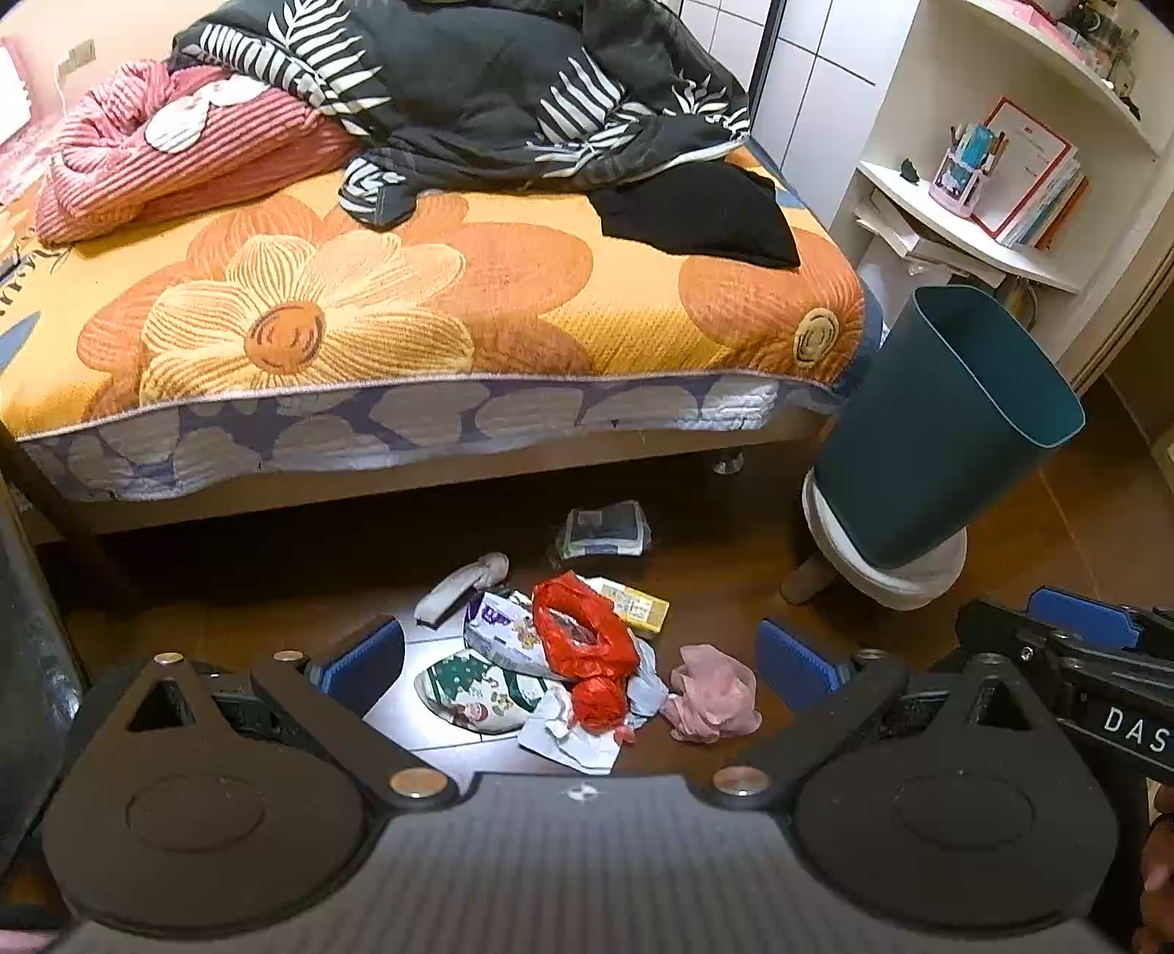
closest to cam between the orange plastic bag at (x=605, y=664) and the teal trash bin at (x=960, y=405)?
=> That would be the teal trash bin.
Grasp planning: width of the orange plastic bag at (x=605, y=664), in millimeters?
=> About 99 millimeters.
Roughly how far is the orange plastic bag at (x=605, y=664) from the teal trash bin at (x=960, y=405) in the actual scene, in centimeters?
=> 46.6 centimeters or so.
